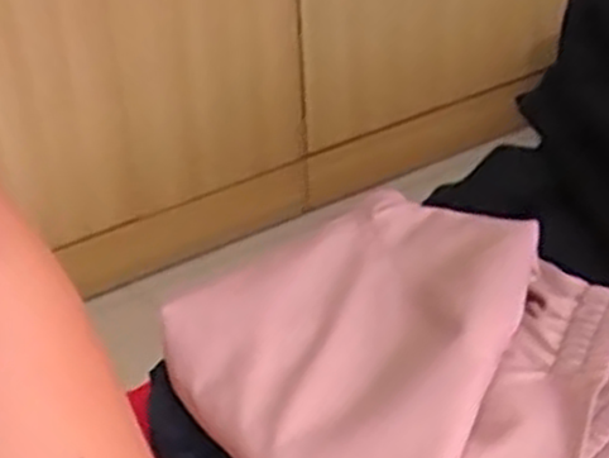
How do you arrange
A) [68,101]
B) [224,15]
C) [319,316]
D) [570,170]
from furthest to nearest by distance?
[224,15], [68,101], [570,170], [319,316]

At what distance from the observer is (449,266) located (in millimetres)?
703

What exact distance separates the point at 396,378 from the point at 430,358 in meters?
0.025

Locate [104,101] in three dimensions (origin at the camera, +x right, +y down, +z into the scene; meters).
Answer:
(-0.314, -0.199, 1.527)

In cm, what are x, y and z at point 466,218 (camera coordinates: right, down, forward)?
(12.6, -0.8, 76.6)

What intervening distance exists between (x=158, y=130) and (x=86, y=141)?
140mm

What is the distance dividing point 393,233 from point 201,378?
0.194 m

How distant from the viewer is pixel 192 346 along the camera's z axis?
2.242 feet

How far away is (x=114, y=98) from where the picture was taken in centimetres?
153.4

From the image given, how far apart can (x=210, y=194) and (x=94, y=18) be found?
367 millimetres

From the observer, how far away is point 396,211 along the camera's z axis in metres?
0.788

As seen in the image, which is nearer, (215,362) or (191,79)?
(215,362)

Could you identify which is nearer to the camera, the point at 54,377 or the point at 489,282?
the point at 54,377

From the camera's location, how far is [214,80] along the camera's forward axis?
1672mm

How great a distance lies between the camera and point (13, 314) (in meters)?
0.340

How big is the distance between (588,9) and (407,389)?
0.320m

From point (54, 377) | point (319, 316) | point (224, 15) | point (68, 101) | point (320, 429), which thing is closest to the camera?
point (54, 377)

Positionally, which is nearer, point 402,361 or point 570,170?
point 402,361

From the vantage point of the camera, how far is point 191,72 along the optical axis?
5.406 ft

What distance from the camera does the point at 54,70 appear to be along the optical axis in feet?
4.826

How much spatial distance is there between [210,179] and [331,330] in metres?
1.058

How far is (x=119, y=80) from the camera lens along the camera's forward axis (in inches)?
60.84

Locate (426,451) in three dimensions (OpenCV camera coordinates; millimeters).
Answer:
(74, 135, 590)
